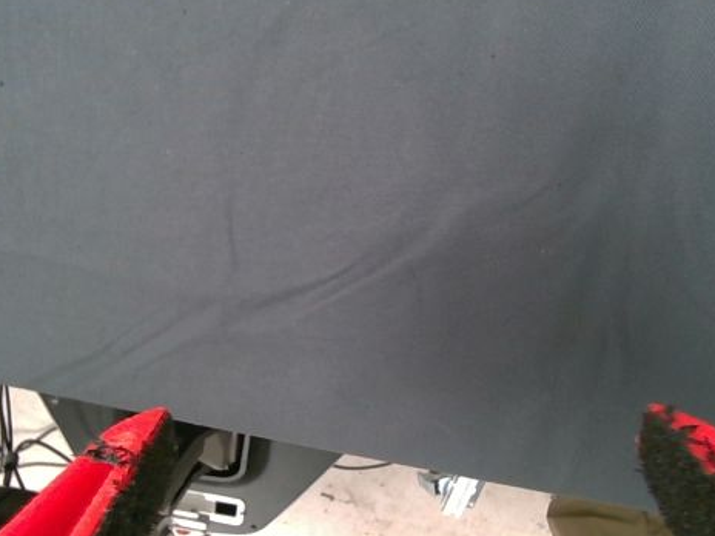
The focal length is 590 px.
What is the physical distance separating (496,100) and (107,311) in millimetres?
190

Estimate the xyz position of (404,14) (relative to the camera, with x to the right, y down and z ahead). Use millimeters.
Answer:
(17, -91, 211)

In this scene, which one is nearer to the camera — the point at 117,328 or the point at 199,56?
the point at 199,56

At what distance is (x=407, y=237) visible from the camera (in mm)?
244

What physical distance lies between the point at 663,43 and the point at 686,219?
6.7 cm

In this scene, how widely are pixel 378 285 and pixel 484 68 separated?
96 mm

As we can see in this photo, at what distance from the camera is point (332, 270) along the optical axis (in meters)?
0.252

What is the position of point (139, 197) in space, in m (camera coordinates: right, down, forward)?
(-0.091, -0.029, 0.246)

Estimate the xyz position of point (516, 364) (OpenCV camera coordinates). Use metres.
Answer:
(0.070, 0.042, 0.260)

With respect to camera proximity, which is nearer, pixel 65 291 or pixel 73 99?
pixel 73 99

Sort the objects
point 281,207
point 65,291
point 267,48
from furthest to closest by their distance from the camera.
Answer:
point 65,291
point 281,207
point 267,48

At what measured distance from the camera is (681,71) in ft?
0.685

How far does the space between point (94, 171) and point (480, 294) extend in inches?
6.62

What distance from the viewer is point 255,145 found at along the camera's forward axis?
23.4 centimetres

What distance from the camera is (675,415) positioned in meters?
0.088

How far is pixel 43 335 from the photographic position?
10.77 inches

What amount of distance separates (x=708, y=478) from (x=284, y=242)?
192 mm

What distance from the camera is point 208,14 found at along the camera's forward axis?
21.7 centimetres

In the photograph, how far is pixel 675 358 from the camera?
0.831ft

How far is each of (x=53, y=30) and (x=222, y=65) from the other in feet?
0.216

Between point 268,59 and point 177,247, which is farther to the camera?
point 177,247

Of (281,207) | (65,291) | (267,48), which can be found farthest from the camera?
(65,291)

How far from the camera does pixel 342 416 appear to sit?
27.5 centimetres
